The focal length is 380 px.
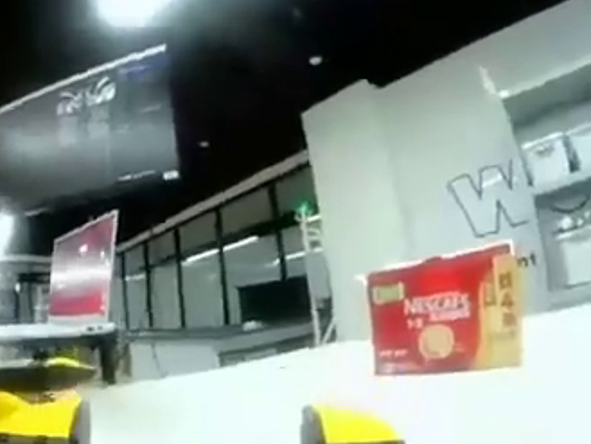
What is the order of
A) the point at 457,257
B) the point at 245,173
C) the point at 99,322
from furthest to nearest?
the point at 245,173 → the point at 99,322 → the point at 457,257

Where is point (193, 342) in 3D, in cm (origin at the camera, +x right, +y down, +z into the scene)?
(-66.9, 82.4, 242.7)

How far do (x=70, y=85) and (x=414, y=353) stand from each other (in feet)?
3.20

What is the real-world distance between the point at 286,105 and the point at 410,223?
1434 mm

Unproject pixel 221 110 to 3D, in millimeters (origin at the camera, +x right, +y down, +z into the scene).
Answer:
(-600, -954, 3113)

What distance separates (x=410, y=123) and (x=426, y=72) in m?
0.45

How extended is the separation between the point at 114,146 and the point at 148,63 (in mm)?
224

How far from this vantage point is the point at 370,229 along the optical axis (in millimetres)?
2870

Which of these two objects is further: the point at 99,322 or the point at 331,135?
the point at 331,135

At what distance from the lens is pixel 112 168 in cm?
76.2

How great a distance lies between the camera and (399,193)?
9.302ft

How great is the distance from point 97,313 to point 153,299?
507.4cm

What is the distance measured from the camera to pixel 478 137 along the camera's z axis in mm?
2553

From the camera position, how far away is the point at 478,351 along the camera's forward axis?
0.48 m

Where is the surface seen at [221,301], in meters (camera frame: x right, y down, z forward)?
(-0.927, 1.022, 4.759)

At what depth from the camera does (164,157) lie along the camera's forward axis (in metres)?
0.76

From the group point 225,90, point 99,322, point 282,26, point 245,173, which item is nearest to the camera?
point 99,322

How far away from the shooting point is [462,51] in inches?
102.88

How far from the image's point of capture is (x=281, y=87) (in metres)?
2.94

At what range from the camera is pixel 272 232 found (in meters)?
4.44

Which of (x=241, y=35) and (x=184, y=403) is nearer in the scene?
(x=184, y=403)

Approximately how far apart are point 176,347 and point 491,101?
293.1 cm

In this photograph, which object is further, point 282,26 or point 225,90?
point 225,90
